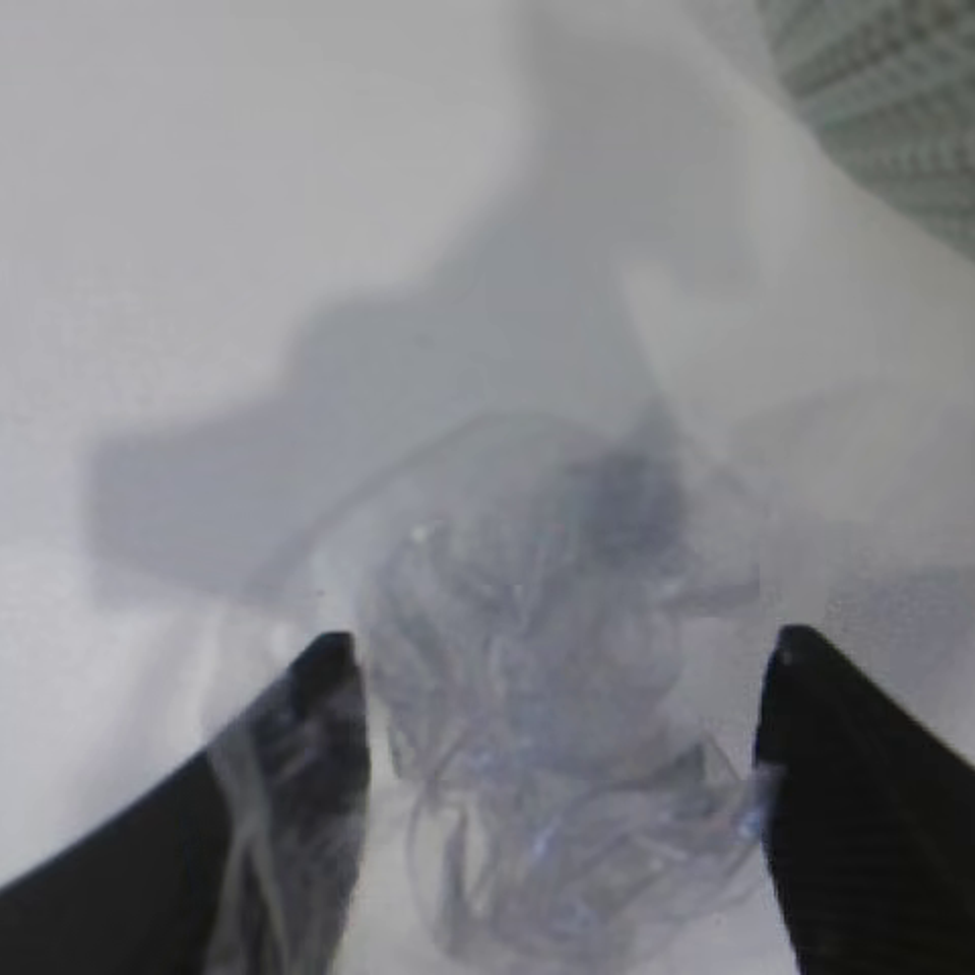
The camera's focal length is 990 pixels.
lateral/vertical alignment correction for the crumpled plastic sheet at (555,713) Correction is 0.000 meters left and 0.009 meters down.
